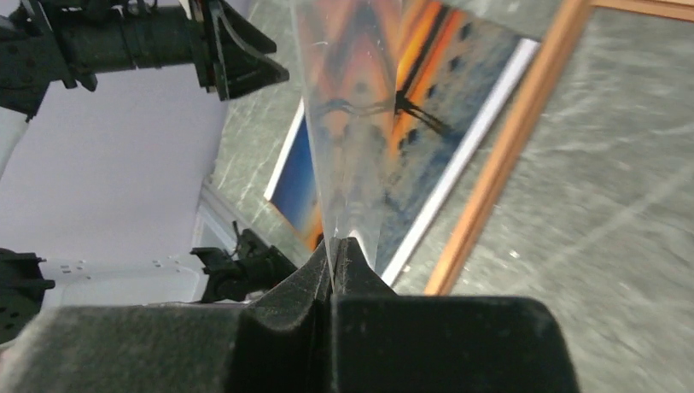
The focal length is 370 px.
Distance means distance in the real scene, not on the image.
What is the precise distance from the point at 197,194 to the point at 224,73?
1.760 ft

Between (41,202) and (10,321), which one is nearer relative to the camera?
(10,321)

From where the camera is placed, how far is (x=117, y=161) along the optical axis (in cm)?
70.6

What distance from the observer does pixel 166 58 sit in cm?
36.9

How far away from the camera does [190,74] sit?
709mm

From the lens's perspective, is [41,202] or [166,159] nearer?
[41,202]

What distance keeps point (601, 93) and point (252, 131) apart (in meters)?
0.566

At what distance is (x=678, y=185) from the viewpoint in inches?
11.81

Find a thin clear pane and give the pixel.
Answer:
(349, 121)

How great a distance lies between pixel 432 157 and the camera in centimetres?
45.5

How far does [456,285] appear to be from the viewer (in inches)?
17.37

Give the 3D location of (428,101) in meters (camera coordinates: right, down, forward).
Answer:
(0.101, -0.117, 0.453)

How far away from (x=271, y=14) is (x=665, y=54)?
1.889 feet

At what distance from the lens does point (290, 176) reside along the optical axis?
0.638m

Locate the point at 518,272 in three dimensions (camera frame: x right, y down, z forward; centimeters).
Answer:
(18.4, 8.2, 39.2)

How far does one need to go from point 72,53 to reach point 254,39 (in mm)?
187

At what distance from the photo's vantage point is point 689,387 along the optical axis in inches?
11.88

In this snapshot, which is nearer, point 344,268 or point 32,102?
point 344,268
